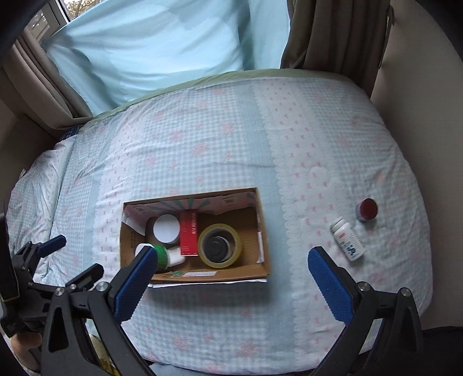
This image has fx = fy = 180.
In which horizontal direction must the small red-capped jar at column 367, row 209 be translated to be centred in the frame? left
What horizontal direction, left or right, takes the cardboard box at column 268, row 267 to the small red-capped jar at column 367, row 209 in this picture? right
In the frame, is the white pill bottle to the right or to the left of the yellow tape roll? right
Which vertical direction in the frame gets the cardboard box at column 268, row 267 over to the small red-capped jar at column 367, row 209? up
